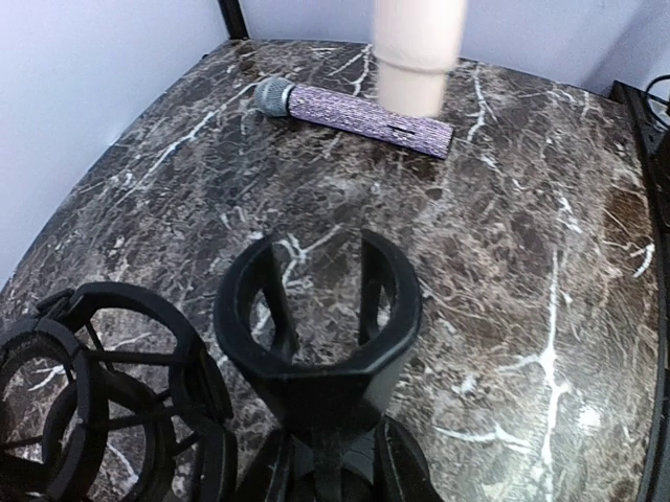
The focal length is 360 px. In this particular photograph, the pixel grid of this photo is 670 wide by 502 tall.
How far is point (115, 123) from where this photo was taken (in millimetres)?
482

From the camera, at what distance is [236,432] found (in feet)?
0.762

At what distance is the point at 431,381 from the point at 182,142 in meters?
0.398

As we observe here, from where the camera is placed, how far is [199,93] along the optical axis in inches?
19.40

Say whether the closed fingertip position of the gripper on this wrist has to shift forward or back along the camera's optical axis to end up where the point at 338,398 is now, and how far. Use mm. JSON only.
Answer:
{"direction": "back", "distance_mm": 29}

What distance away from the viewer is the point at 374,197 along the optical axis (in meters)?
0.330

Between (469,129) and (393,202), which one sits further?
(469,129)

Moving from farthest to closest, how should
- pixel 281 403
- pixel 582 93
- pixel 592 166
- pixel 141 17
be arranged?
pixel 141 17 > pixel 582 93 > pixel 592 166 > pixel 281 403

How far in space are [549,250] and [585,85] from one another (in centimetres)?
40.0

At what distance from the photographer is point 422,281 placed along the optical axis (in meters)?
0.278

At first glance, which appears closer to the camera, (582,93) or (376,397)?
(376,397)

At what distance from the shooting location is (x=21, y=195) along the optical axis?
36.6 centimetres

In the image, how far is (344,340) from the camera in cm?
26.1

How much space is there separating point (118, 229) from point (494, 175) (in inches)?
16.00

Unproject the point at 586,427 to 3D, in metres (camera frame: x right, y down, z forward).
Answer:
(0.189, 0.127, 0.192)

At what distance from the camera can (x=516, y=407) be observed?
213 mm

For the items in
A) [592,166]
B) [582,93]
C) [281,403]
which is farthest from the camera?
[582,93]

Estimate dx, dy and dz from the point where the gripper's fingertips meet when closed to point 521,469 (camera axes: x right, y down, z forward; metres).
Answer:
(0.130, 0.093, 0.096)

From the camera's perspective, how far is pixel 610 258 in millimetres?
258

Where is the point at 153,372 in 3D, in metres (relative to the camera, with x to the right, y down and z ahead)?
(-0.144, 0.100, 0.264)

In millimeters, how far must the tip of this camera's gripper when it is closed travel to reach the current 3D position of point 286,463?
23

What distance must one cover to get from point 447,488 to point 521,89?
469mm

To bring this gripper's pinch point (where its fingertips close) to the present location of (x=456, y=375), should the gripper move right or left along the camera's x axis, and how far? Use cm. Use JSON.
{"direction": "right", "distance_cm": 9.0}

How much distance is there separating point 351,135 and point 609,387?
35.1 cm

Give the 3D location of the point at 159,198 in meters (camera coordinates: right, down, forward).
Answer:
(-0.189, -0.061, 0.375)

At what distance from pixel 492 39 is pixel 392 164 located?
34.5cm

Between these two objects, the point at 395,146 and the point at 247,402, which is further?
the point at 395,146
